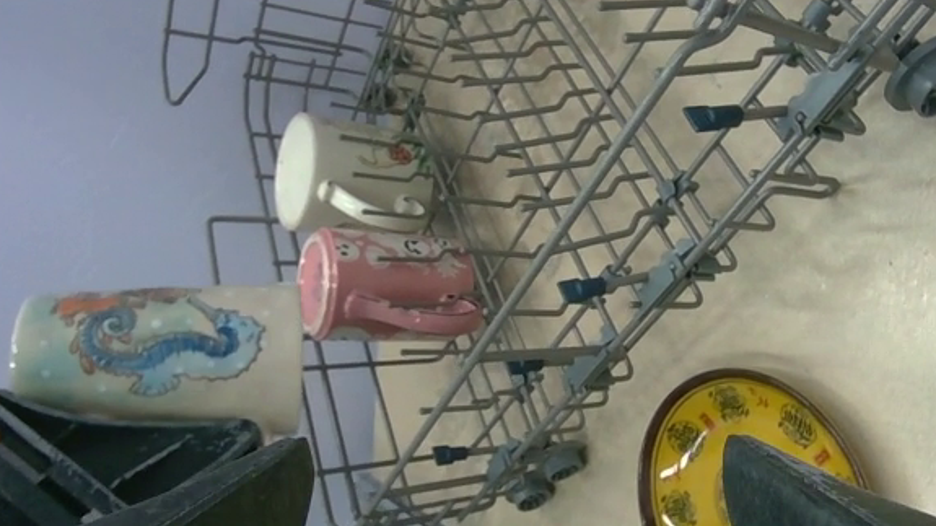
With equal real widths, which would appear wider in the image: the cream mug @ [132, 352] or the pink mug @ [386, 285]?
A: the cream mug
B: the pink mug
A
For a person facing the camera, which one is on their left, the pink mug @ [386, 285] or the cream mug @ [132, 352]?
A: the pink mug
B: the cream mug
A
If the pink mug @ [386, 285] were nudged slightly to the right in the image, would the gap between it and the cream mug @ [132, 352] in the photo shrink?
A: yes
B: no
B
